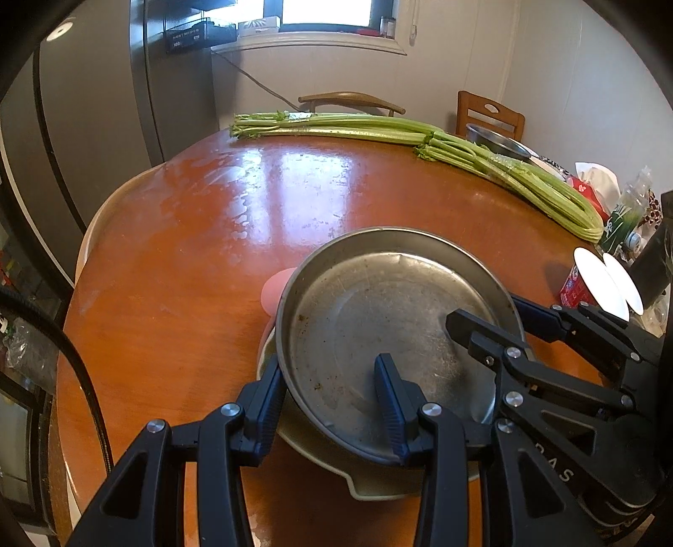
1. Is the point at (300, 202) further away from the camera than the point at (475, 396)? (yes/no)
Yes.
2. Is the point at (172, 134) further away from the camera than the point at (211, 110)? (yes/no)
No.
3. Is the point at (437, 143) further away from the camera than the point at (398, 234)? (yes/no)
Yes.
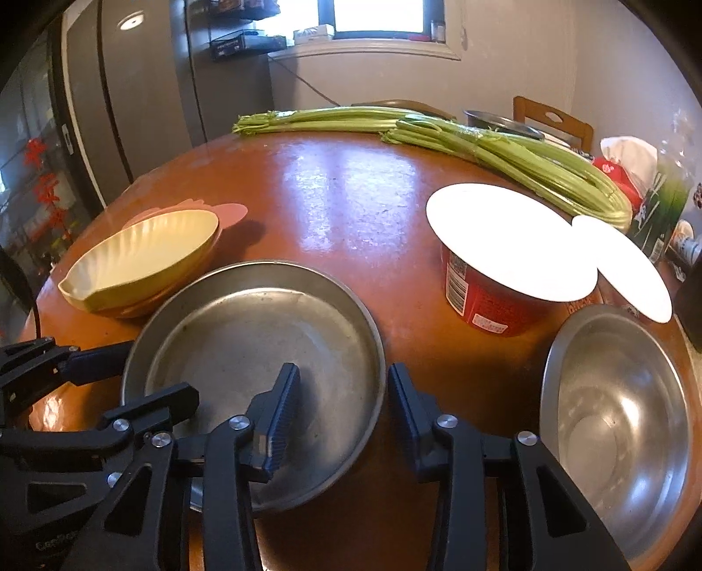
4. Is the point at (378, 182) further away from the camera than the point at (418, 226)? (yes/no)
Yes.
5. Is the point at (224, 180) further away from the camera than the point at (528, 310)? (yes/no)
Yes.
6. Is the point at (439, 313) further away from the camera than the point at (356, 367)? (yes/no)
Yes.
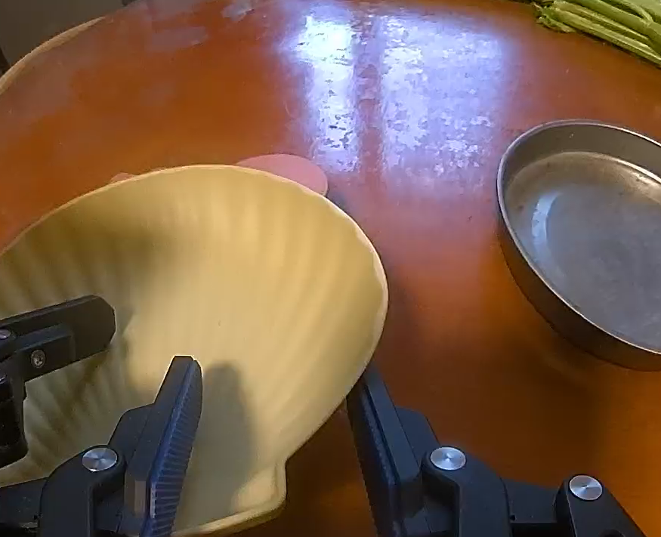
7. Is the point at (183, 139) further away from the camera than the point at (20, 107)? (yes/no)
No.
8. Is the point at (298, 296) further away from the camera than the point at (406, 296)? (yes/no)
No.
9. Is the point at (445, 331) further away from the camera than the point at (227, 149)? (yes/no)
No.
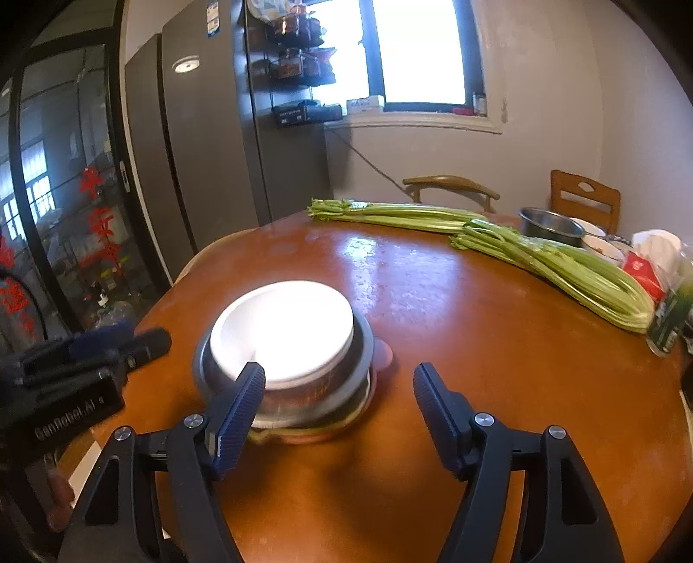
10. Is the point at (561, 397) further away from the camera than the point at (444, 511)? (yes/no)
Yes.
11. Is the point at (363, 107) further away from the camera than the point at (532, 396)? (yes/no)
Yes.
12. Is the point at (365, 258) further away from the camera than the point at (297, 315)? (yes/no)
Yes.
